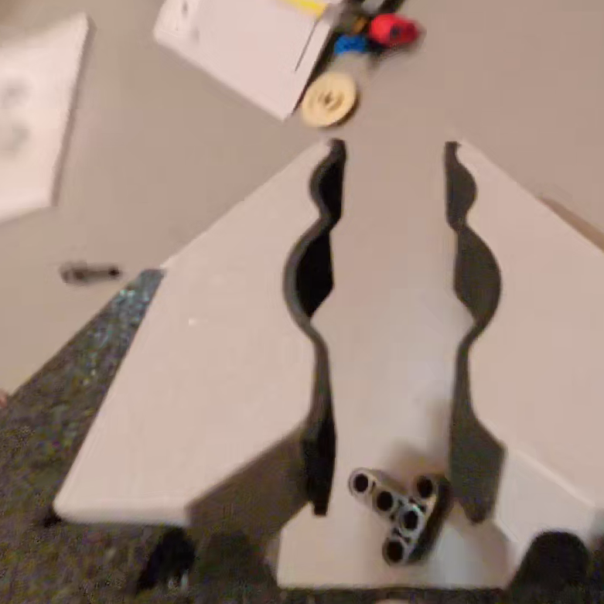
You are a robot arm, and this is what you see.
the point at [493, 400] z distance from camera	0.075 metres.
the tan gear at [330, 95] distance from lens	0.214 metres.
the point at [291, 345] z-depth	0.085 metres.
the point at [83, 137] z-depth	0.291 metres.
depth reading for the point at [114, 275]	0.249 metres.
